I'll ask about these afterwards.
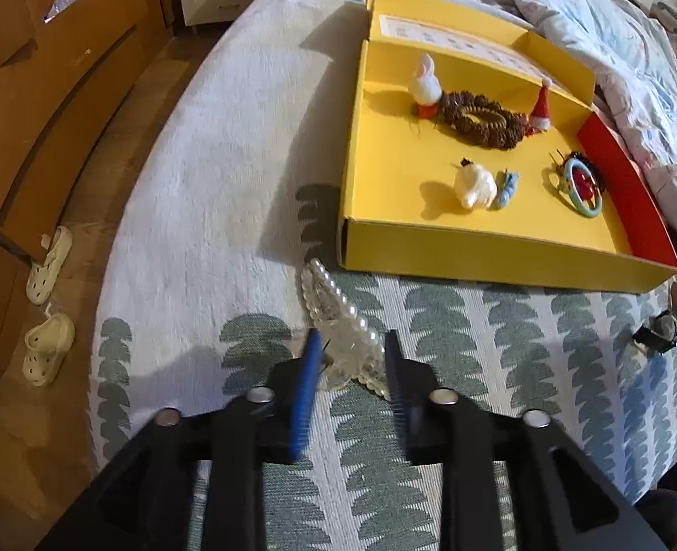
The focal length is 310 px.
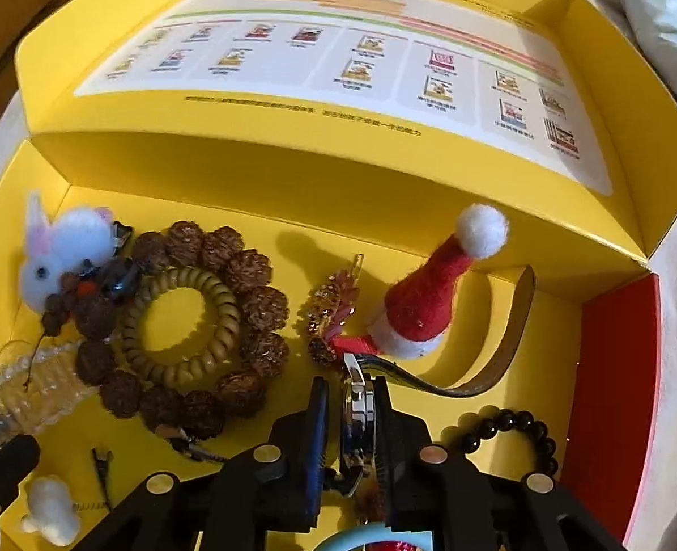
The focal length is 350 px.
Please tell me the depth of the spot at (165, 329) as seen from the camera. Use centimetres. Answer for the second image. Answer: 14 cm
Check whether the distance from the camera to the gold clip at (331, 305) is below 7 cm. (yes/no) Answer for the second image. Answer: No
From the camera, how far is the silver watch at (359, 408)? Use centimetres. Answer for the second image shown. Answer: 10 cm
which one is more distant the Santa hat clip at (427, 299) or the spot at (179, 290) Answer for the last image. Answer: The spot at (179, 290)
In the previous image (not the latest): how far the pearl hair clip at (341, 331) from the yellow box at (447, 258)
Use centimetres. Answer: 8 cm
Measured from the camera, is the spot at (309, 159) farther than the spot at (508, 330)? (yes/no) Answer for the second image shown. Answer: No
